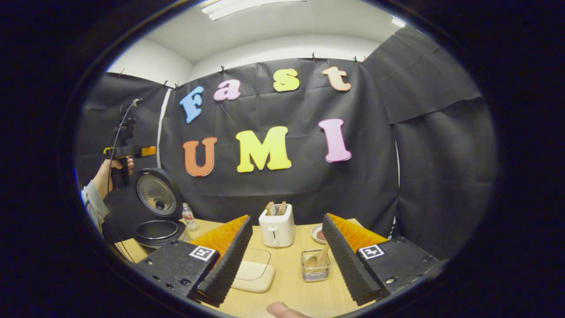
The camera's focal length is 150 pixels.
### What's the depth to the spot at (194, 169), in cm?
88.5

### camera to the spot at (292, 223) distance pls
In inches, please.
23.8

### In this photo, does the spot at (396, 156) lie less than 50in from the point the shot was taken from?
Yes

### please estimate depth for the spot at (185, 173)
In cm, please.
87.3

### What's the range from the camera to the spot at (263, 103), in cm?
93.4

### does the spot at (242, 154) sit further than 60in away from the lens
No

